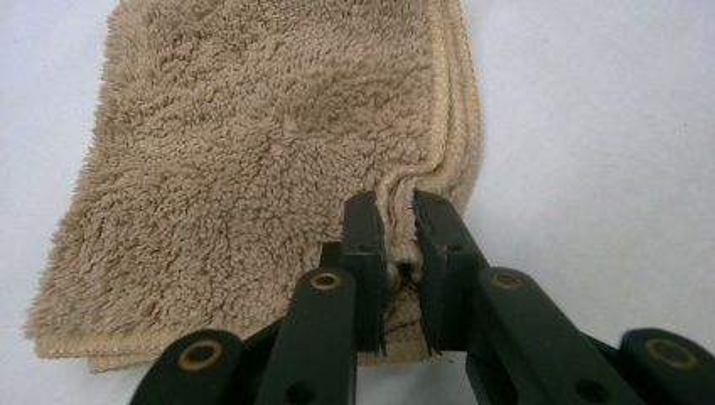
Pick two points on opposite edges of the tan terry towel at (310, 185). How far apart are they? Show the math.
True size ≈ 11.6 cm
Opposite edges: (78, 185), (471, 185)
Apparent size = 471 − 78 = 393 px
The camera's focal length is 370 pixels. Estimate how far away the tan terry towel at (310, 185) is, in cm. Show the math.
Depth = focal length × true size / apparent size = 370 × 11.6 / 393 = 10.9 cm
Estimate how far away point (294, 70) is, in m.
0.115
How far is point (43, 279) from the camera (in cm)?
9.6
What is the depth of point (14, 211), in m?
0.140
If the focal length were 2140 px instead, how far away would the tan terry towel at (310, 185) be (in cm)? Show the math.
Depth = focal length × true size / apparent size = 2140 × 11.6 / 393 = 63.2 cm
